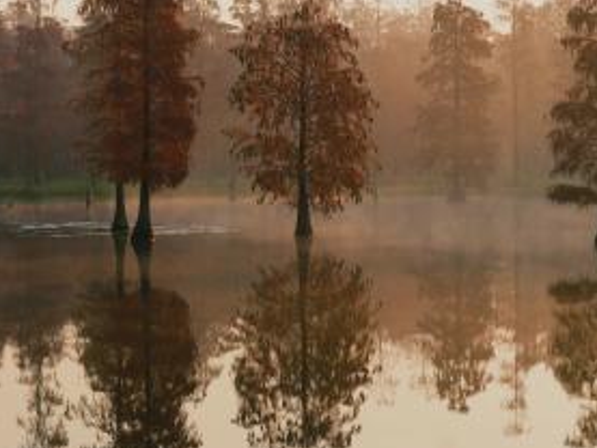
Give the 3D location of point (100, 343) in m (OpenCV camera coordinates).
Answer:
(-3.85, 2.33, 27.54)

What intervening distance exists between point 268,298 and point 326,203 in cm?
2593

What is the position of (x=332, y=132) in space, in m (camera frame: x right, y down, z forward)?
(1.48, -3.92, 60.06)

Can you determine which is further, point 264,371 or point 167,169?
point 167,169

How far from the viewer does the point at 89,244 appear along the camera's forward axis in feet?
188

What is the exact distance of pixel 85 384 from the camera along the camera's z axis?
2293 centimetres

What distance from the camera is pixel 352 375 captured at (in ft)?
78.4

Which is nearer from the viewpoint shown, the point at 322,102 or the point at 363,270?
the point at 363,270

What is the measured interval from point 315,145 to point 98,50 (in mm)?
10527

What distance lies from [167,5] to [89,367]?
38973mm

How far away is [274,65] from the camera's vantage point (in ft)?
200

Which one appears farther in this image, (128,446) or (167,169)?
(167,169)

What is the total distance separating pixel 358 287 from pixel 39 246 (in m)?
21.0

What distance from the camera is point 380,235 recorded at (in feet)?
208

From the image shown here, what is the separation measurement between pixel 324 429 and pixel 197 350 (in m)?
7.51

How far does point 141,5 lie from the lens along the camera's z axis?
202 feet

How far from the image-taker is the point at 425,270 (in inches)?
1770

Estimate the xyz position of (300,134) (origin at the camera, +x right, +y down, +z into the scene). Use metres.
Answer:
(0.10, -3.89, 61.16)

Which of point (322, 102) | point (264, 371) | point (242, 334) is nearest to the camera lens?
point (264, 371)

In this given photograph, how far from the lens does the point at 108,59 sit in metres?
63.3

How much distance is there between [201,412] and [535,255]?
1262 inches

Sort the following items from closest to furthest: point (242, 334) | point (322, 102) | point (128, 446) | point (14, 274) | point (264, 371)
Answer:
point (128, 446)
point (264, 371)
point (242, 334)
point (14, 274)
point (322, 102)

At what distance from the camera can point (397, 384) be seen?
23.3 meters
